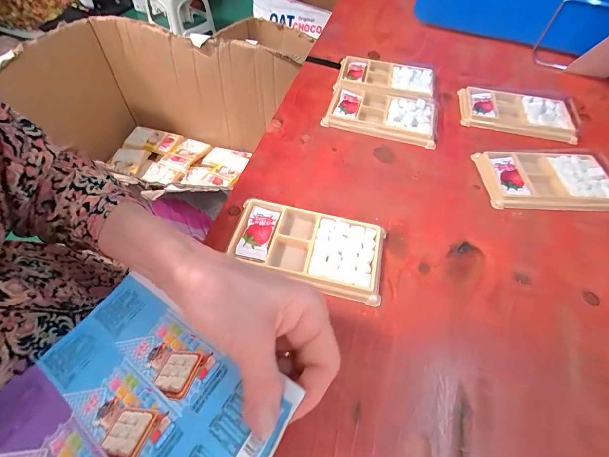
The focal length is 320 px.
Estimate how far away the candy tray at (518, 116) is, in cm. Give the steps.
Edge pixels: (459, 107), (579, 122)
Physical size: about 15.6 cm
Size in pixels = sqrt((579 - 459)^2 + (122 - 107)^2) = 121 px
Depth = focal length * physical size / size in pixels = 320 * 15.6 / 121 = 41.3 cm
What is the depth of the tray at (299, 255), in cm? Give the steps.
Edge pixels: (235, 228), (381, 269)
Physical size: about 13.5 cm
Size in pixels = sqrt((381 - 235)^2 + (269 - 228)^2) = 152 px
Depth = focal length * physical size / size in pixels = 320 * 13.5 / 152 = 28.4 cm
